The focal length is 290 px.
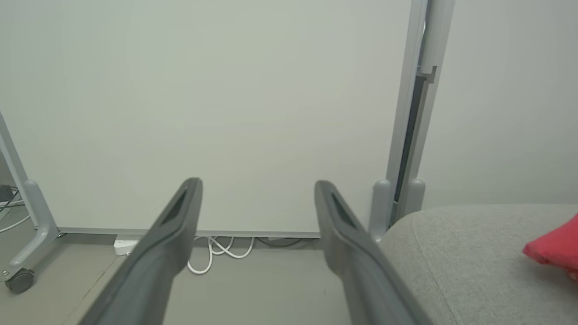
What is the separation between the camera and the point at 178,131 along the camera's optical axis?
26.12 inches

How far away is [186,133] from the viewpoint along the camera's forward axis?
66.5 cm

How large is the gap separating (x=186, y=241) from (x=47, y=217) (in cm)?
98.2

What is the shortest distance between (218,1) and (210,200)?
1.508ft

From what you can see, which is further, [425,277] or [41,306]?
[41,306]

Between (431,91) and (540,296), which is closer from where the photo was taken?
(540,296)

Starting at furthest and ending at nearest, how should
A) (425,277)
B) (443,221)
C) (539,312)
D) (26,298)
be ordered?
(26,298), (443,221), (425,277), (539,312)

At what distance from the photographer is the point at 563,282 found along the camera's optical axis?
0.273 metres

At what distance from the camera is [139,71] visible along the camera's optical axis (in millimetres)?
605

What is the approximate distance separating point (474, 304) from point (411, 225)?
0.146 m

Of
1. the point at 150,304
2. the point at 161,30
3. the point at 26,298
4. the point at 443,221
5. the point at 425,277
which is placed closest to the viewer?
the point at 150,304

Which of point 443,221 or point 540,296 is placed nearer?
point 540,296

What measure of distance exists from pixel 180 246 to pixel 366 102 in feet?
2.000

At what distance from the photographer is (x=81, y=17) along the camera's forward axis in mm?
559

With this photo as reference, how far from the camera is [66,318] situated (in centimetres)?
60.3

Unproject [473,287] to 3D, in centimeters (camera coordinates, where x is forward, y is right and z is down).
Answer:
(29.0, 18.2, 12.4)

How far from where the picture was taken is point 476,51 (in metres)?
0.599

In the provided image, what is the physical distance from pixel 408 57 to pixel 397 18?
0.079 metres

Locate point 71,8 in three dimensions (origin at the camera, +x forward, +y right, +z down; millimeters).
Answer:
(551, -454, -324)

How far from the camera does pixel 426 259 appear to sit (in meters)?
0.347

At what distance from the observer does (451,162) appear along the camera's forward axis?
696mm

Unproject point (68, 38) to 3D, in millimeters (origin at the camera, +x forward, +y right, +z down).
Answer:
(575, -479, -273)

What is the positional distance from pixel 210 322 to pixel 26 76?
720mm
